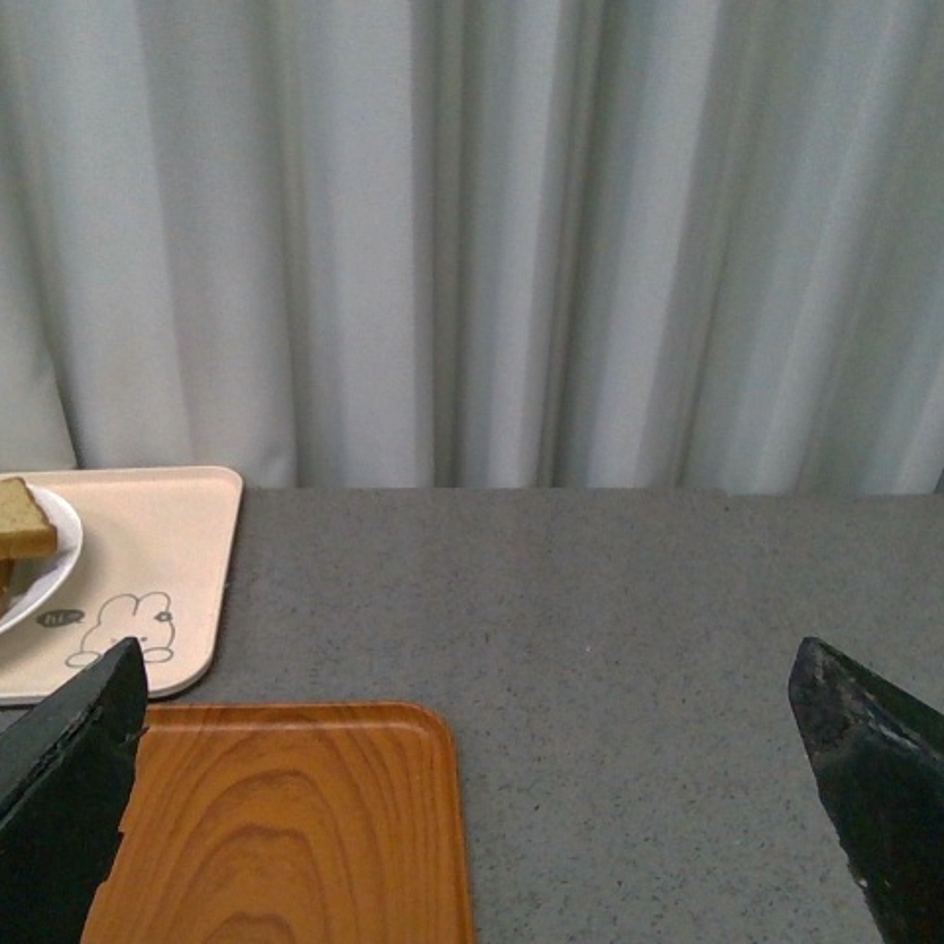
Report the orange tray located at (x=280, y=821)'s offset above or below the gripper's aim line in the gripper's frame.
Down: 278 mm.

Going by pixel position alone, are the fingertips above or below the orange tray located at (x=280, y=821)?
Above.

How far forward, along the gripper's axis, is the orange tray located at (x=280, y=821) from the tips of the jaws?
Approximately 180 mm.

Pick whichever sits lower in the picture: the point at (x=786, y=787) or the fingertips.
The point at (x=786, y=787).

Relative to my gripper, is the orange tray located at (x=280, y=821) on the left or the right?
Left.

